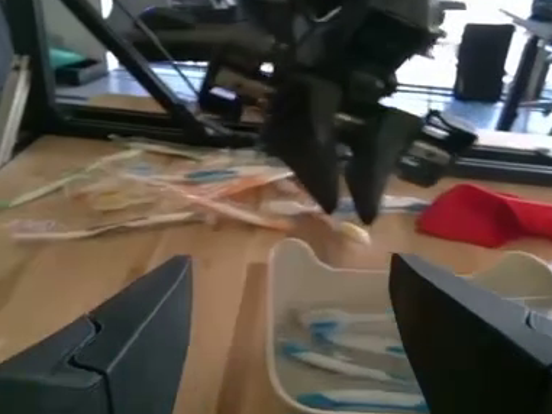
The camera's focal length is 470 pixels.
Estimate depth: the spot at pixel (18, 144). -> 59 cm
Would you say the spot at pixel (74, 155) is behind the spot at pixel (458, 342), depth-wise, from the camera's view? -> Yes
Distance of the spot at pixel (42, 146) from the lens? -> 59 cm
The spot at pixel (348, 342) and the spot at pixel (68, 345): which one is nearer to the camera? -> The spot at pixel (68, 345)
how far away is the spot at pixel (242, 172) from the camera in this shot -> 55 cm
